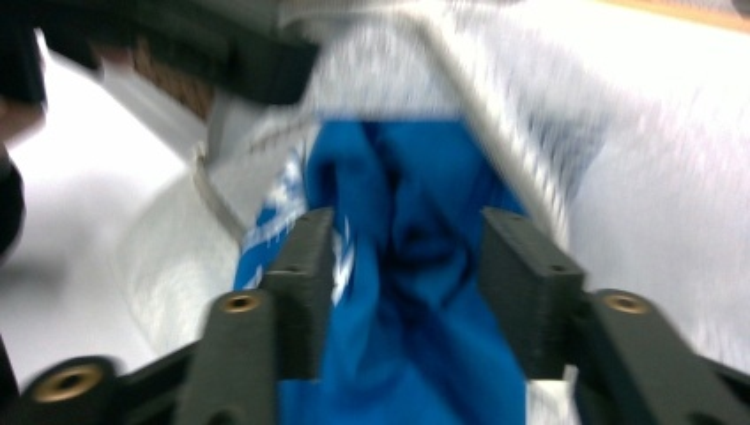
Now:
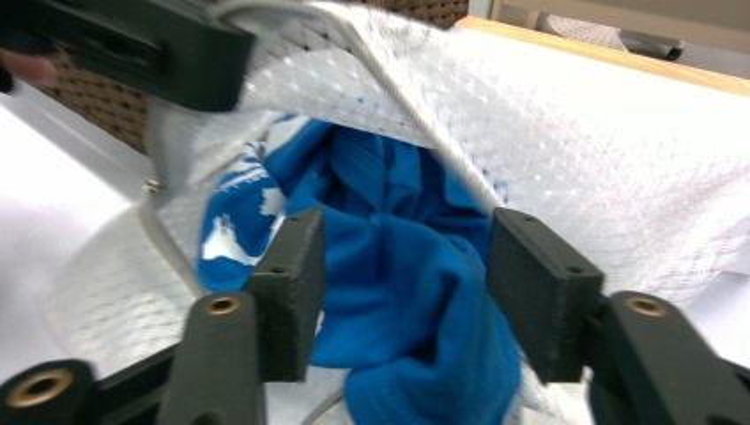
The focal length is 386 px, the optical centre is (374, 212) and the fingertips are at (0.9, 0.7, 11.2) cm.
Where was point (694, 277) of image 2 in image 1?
out of view
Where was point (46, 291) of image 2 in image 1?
[114, 245]
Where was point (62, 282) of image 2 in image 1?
[126, 239]
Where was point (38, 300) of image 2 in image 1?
[107, 253]
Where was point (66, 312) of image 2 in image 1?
[129, 265]
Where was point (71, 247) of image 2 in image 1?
[136, 204]
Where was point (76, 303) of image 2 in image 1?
[137, 258]
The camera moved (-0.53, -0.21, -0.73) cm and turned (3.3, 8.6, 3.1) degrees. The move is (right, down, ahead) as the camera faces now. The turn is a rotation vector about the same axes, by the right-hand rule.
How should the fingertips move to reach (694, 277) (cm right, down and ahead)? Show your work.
Match in image 1: out of view, so can't triangulate
Estimated depth ≈ 18.4 cm
Right of the camera = (x - centre x) × depth / focal length = (694 - 374) × 18.4 / 386 = 15.3 cm
Down from the camera = (y - centre y) × depth / focal length = (277 - 212) × 18.4 / 386 = 3.1 cm
From the fingertips = (right, down, depth) - fingertips = (15.3, 3.1, 18.4) - (0.9, 0.7, 11.2) = (14.4, 2.4, 7.2) cm
Between the fingers? no
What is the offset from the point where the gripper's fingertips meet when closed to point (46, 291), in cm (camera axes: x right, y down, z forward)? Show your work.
Match in image 1: (114, 245)
Lens distortion: small
Corrected for the turn = (114, 245) rotated by (-3.3, -8.6, -3.1) degrees = (20, 291)
Disparity in x = 20 - 46 = -26 px
Pixels from centre = 20 - 374 = -354 px
Depth = (focal length × move right - pixels from centre × move ahead) / disparity = (386 × (-0.53) - (-354) × (-0.73)) / (-26) = (-204.58 - 258.42) / (-26) = -463 / (-26) = 17.8 cm
Right of the camera ≈ -15.3 cm
Down from the camera ≈ 3.7 cm
From the fingertips = (right, down, depth) - fingertips = (-15.3, 3.7, 17.8) - (0.9, 0.7, 11.2) = (-16.2, 3.0, 6.6) cm
Between the fingers? no
